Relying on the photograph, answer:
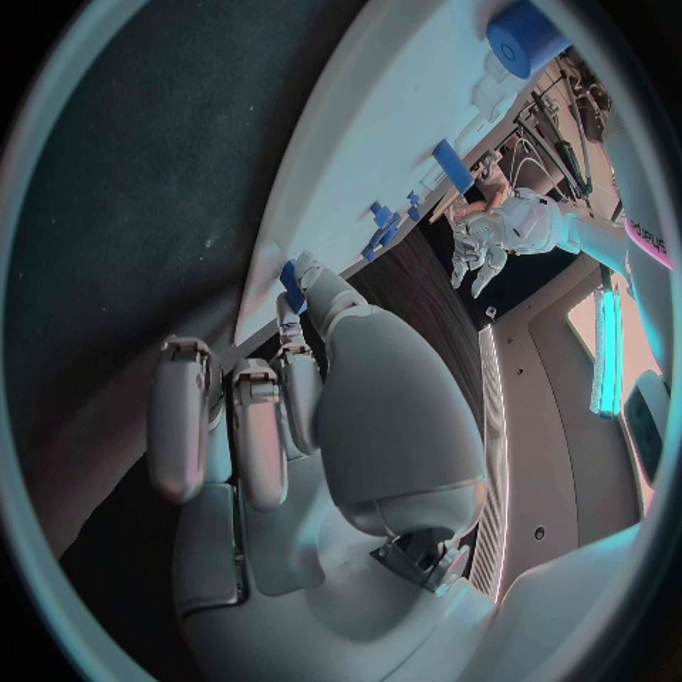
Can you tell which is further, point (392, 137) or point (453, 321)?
point (453, 321)

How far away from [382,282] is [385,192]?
44.79 inches

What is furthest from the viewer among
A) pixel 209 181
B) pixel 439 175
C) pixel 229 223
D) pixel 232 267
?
pixel 439 175

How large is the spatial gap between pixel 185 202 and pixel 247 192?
27 mm

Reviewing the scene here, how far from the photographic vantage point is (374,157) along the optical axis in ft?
0.238

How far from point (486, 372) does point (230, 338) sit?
259.6 cm

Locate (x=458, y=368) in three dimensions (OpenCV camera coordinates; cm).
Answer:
(105.3, 19.2, 144.1)

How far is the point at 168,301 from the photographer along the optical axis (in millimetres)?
68

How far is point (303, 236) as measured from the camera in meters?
0.088

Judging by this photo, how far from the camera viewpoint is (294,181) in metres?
0.067

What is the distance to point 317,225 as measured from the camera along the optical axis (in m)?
0.089

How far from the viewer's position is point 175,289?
68 mm

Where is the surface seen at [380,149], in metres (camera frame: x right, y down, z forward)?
(0.020, -0.071, 0.070)

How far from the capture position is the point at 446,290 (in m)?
2.089

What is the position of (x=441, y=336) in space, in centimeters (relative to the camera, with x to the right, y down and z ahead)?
(88.2, -3.3, 145.8)

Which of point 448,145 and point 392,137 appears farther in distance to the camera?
point 448,145

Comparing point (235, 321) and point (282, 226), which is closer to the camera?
point (282, 226)

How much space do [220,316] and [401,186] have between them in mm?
164

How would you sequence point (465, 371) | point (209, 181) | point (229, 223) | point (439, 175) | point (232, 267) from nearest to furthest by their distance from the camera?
point (209, 181)
point (229, 223)
point (232, 267)
point (439, 175)
point (465, 371)

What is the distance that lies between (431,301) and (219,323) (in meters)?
1.774

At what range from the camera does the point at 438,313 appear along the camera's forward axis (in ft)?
5.269

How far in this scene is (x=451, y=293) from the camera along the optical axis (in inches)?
85.78

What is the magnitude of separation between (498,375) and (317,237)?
2511mm
